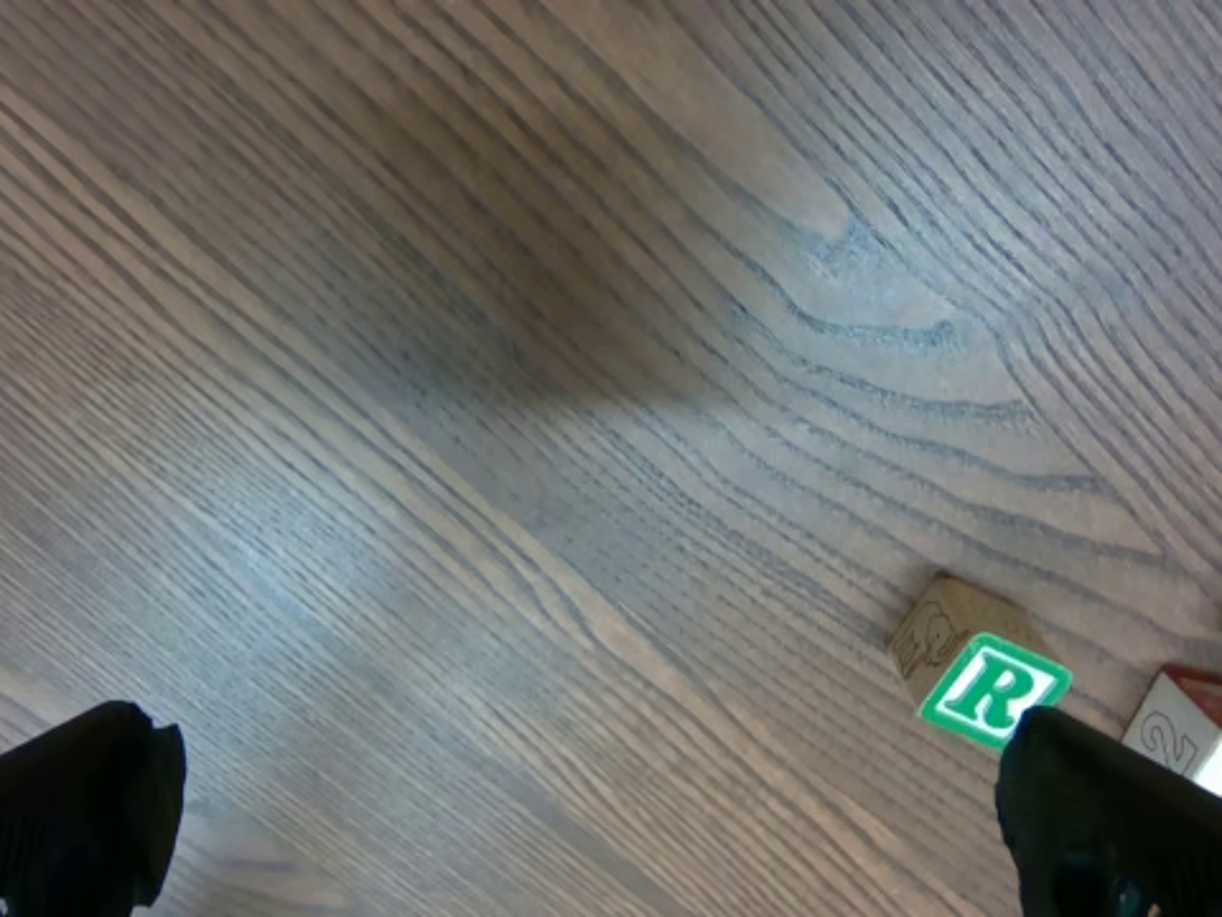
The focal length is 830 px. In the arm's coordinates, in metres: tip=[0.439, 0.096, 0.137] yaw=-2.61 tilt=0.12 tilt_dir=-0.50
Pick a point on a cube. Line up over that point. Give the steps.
Cube: at (1210, 727)
Going straight down, the gripper lands at: (591, 404)
Gap right in the picture ~ 0.171 m
Gap up in the picture ~ -0.078 m
Picture right, in the arm's axes = (cos(yaw), sin(yaw)) = (cos(-2.61), sin(-2.61)) = (-0.862, -0.507)
Picture up, in the arm's axes = (-sin(yaw), cos(yaw)) = (0.507, -0.862)
Move = gap right * picture right + gap up * picture up = 0.171 * (-0.862, -0.507) + (-0.078) * (0.507, -0.862) = (-0.187, -0.019) m
Target = tip + move = (0.439, 0.096) + (-0.187, -0.019) = (0.252, 0.077) m
Distance to move = sqrt((-0.187)**2 + (-0.019)**2) = 0.188 m
Lined up before moving (within 0.02 m)? 0.188 >= 0.02, so no
